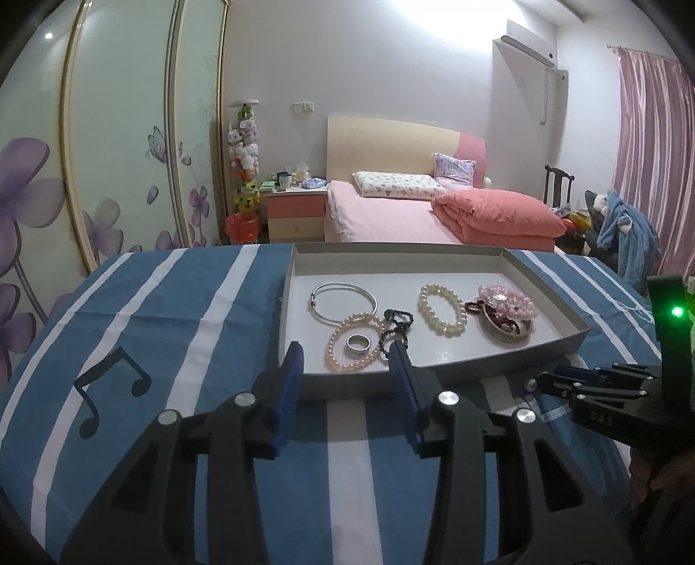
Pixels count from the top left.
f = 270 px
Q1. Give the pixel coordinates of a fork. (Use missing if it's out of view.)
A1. missing

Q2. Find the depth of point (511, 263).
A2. About 1.2 ft.

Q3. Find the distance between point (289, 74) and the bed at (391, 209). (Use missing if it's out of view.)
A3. About 4.7 ft.

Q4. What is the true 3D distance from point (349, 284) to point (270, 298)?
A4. About 0.3 ft.

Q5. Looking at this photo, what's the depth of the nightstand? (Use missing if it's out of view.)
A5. About 6.3 ft.

